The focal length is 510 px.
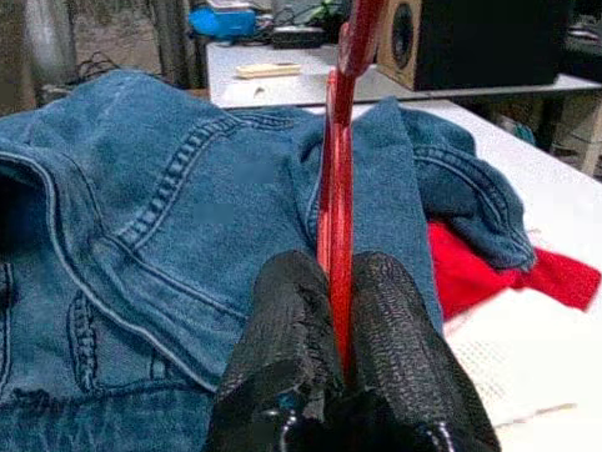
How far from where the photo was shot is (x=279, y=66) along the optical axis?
975 millimetres

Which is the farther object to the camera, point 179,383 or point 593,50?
point 593,50

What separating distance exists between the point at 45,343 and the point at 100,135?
3.97 inches

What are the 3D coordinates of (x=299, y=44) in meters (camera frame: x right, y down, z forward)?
(-0.005, -0.448, 1.272)

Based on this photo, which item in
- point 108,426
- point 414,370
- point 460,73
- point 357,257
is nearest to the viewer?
point 414,370

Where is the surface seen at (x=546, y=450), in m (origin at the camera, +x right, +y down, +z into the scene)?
(0.097, 0.088, 0.200)

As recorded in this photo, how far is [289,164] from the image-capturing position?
9.99 inches

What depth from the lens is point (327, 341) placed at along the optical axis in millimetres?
66

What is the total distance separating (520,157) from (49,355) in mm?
524

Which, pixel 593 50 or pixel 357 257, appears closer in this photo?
pixel 357 257

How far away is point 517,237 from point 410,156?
0.276 ft

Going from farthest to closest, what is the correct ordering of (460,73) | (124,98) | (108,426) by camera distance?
1. (460,73)
2. (124,98)
3. (108,426)

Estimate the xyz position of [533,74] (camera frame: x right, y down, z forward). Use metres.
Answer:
(0.393, -0.255, 0.870)

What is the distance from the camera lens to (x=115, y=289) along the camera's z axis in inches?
7.74

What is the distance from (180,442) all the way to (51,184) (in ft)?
0.348

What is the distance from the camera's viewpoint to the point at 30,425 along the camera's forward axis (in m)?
0.195

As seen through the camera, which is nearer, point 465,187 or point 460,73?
point 465,187

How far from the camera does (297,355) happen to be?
0.061m

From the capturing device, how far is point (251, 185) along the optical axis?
0.241 meters

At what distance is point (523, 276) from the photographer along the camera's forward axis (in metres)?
0.291

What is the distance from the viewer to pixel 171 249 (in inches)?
8.37

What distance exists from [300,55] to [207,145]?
38.40 inches

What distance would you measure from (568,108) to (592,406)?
0.873m
